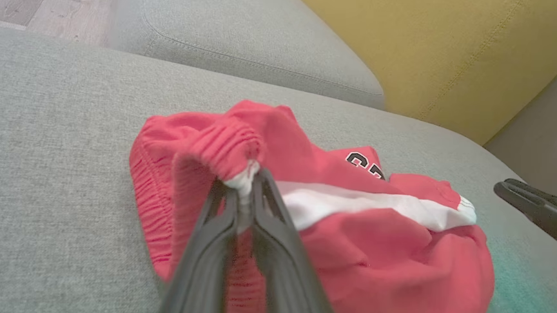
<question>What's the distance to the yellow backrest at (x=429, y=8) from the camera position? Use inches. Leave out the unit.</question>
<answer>28.9</answer>
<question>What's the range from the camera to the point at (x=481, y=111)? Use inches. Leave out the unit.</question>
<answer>29.9</answer>
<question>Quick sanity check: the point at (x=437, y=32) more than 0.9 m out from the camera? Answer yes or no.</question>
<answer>No</answer>
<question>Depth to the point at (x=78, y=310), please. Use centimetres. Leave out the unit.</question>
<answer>12.1</answer>
